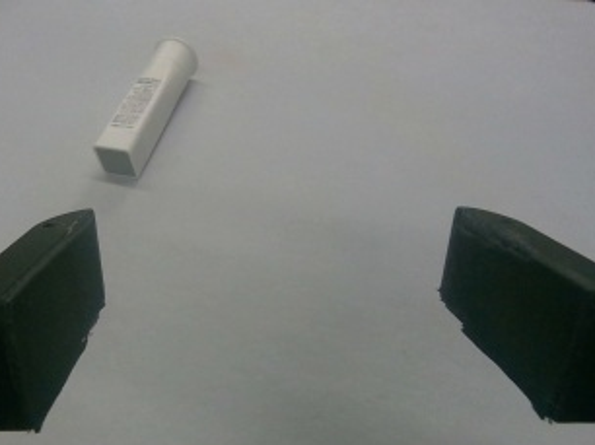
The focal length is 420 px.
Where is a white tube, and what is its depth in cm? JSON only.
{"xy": [123, 146], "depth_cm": 19.5}
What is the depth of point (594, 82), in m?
0.244
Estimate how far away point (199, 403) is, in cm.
14.3
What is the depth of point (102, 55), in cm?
27.8
